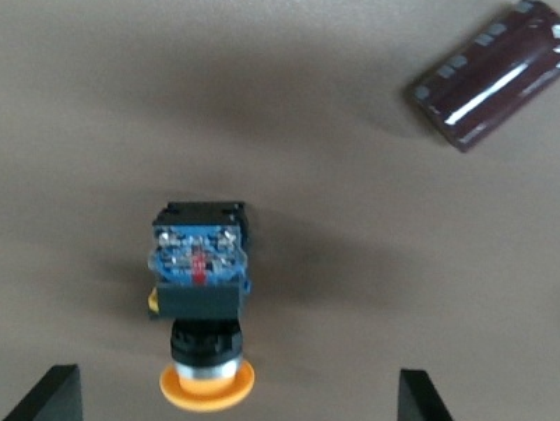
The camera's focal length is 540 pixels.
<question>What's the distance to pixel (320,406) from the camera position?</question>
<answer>Relative to the camera, pixel (320,406) sits at a depth of 25.8 cm.</answer>
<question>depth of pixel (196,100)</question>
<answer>Looking through the camera, pixel (196,100) is about 21.1 cm away.</answer>
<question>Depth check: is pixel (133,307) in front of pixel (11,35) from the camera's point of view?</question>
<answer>no</answer>
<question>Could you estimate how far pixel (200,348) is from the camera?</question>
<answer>The estimated depth of pixel (200,348) from the camera is 21.5 cm.</answer>
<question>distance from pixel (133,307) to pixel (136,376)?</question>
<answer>A string stretched from pixel (133,307) to pixel (136,376) would measure 3.7 cm.</answer>
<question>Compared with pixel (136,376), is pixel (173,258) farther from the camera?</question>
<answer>no</answer>
